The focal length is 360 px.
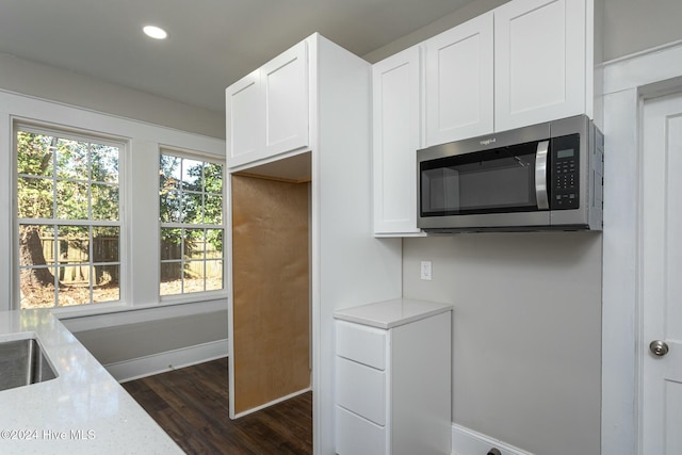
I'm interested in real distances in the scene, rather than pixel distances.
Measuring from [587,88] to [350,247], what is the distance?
1347 millimetres

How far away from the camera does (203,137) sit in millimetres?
3984

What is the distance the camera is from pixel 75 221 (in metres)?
3.23

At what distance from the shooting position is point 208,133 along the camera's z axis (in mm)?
4043

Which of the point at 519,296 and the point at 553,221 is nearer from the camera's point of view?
the point at 553,221

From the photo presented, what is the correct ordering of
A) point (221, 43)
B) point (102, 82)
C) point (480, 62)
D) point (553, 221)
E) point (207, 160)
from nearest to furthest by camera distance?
point (553, 221)
point (480, 62)
point (221, 43)
point (102, 82)
point (207, 160)

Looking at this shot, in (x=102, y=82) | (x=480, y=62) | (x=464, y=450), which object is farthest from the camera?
(x=102, y=82)

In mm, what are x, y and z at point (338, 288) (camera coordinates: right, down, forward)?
(-15, 347, 2066)

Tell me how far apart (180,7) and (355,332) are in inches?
88.8

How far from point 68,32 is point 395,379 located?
315cm

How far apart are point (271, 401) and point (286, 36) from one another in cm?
277

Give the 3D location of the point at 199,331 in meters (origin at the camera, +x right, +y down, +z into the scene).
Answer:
(-1.51, 1.12, 3.88)

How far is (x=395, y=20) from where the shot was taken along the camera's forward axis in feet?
7.89

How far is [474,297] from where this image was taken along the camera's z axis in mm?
2184

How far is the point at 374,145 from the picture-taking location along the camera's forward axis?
7.45 ft

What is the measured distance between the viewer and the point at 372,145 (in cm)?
228

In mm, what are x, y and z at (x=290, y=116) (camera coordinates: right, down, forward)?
(-294, -644, 2105)

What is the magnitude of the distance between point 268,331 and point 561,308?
2025 millimetres

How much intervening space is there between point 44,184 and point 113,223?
1.98 feet

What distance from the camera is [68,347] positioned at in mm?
1404

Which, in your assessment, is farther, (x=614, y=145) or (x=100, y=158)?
(x=100, y=158)

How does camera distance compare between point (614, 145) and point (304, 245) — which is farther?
point (304, 245)

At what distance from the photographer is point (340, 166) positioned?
2.09m
